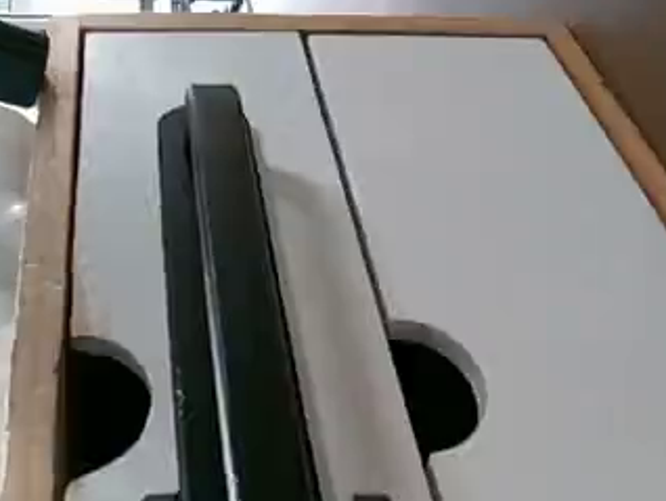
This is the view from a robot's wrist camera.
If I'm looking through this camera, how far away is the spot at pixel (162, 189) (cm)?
22.9 centimetres.
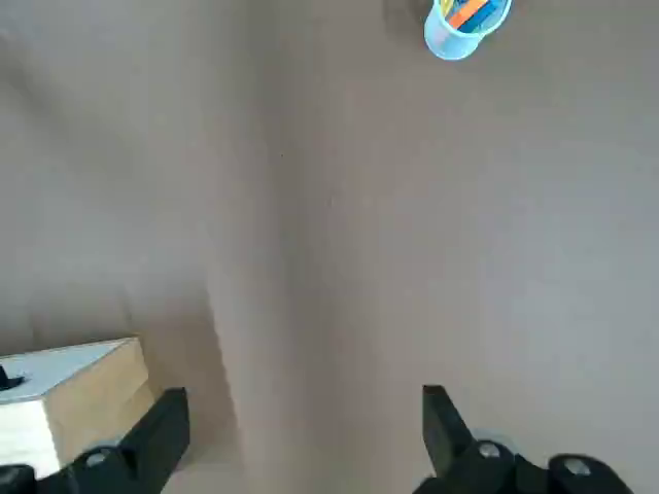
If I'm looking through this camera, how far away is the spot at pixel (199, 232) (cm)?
62.7 centimetres.
